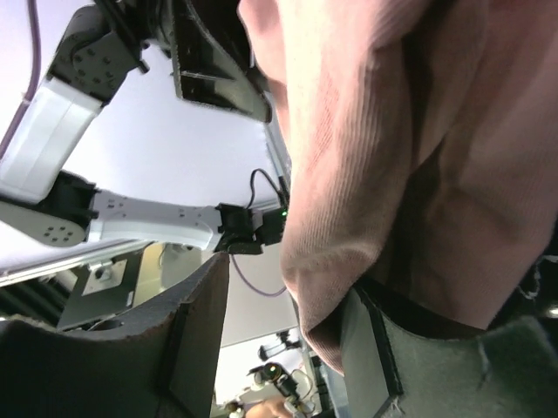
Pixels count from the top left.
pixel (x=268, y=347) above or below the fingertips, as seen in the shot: below
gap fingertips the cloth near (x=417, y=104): 3.5 inches
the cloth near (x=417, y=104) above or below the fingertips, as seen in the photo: above
